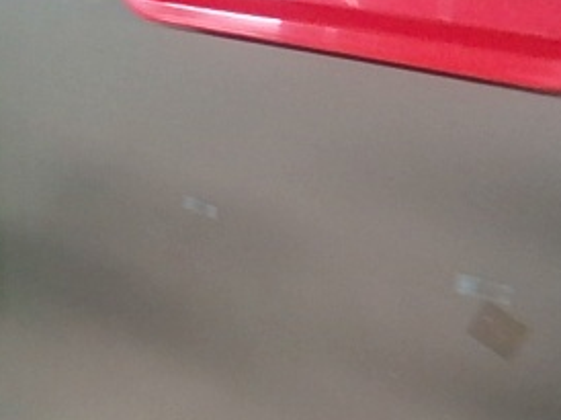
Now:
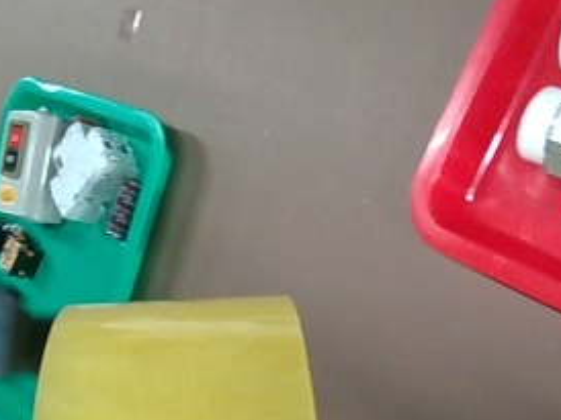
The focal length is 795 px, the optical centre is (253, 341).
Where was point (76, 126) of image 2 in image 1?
out of view
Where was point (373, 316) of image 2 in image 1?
[129, 103]
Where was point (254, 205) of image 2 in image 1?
[9, 38]
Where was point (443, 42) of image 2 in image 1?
out of view
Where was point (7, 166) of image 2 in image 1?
out of view
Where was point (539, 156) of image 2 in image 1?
out of view
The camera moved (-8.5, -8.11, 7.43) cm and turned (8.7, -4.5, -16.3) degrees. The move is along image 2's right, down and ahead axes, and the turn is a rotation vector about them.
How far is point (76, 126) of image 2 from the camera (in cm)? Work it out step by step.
Same point in image 1: out of view, so can't triangulate
Depth by eye ≈ 70.6 cm
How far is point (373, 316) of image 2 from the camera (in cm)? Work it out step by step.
Same point in image 1: (129, 103)
Lens distortion: small
With the camera's turn undone = (129, 103) rotated by (-8.7, 4.5, 16.3) degrees = (247, 214)
Disparity in x = 247 − 373 = -126 px
Pixels from centre = 247 − 253 = -6 px
Depth = (focal length × move right − pixels from centre × move ahead) ÷ disparity = (795 × (-8.5) − (-6) × 7.43) ÷ (-126) = (-6757.5 − (-44.58)) ÷ (-126) = -6712.92 ÷ (-126) = 53.3 cm
